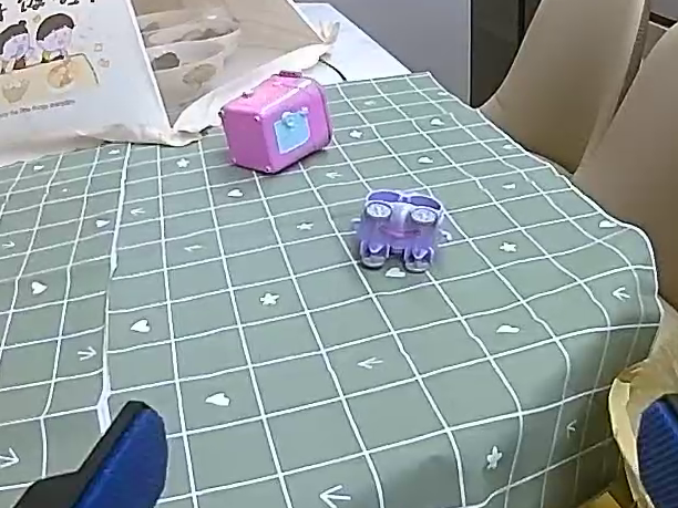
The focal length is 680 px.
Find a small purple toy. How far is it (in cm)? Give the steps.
Position in the image: (402, 225)
Endpoints: (355, 226), (438, 234)
Apparent size = √((438 − 355)² + (234 − 226)²) = 83 px
Real size ≈ 6.5 cm
Distance = focal length × real size / apparent size = 680 × 6.5 / 83 = 53.3 cm
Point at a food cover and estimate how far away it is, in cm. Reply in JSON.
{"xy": [131, 35], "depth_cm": 77.6}
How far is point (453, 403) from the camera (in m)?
0.406
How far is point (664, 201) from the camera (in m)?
1.001
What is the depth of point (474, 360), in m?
0.440
